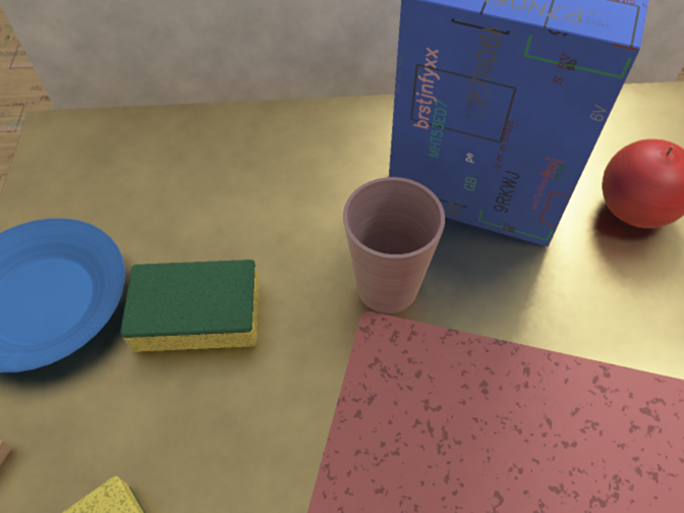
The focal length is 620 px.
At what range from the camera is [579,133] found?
44.9 centimetres

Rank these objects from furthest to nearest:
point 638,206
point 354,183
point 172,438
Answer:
1. point 354,183
2. point 638,206
3. point 172,438

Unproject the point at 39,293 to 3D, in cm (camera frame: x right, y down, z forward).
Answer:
(-26.2, 3.2, 53.8)

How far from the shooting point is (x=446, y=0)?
1.345ft

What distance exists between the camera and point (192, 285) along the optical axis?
1.664ft

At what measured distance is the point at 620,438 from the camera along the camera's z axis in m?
0.46

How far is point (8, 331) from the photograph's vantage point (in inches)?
20.40

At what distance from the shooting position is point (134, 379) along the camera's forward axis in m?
0.50

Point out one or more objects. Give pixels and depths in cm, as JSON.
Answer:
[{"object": "sponge", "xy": [191, 305], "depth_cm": 49.7}, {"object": "plate", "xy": [32, 295], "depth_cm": 53.7}, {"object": "cup", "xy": [392, 230], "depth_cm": 51.9}]

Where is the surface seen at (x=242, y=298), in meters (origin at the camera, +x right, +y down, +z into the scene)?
(-0.080, 0.034, 0.500)

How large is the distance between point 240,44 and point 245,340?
37.3cm

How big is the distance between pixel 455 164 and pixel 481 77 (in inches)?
3.71

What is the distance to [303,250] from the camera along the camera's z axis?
0.56 m

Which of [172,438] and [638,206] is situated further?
[638,206]

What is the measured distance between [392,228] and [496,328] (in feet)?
0.40

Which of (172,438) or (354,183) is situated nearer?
(172,438)

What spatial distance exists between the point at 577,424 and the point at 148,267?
367mm

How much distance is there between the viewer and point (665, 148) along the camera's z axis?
528mm
